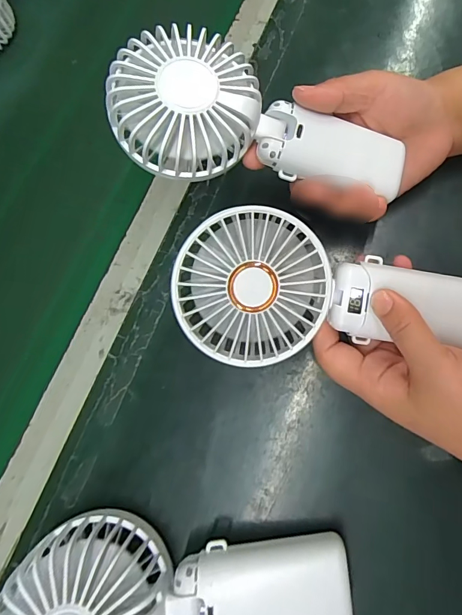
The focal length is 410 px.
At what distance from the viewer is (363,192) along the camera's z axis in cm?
24.0

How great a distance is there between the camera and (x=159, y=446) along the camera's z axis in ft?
1.015

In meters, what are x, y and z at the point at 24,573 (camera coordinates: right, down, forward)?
(-0.098, 0.124, 0.269)

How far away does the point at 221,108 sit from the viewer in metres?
0.213

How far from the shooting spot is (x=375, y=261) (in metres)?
0.245

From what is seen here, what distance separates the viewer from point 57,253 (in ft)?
1.185

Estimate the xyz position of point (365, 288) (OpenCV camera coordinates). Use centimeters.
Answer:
(8.1, -1.4, 23.8)

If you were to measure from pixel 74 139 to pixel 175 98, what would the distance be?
0.191 meters

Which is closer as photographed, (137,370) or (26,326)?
(137,370)

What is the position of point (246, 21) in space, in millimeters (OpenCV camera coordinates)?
(13, -270, 335)

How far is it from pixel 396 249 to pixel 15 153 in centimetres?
33.5

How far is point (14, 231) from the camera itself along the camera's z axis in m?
0.371

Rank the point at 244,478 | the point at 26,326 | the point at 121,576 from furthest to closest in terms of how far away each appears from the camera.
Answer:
the point at 26,326, the point at 244,478, the point at 121,576

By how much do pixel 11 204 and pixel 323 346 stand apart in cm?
29.1

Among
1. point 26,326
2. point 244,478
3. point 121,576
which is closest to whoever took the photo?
point 121,576

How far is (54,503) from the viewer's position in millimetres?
314

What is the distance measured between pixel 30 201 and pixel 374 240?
0.290m

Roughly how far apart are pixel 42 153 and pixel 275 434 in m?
0.301

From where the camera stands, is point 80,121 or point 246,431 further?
point 80,121

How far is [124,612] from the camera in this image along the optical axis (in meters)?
0.262

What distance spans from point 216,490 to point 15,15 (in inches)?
17.80

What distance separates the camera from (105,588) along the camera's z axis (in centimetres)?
26.6
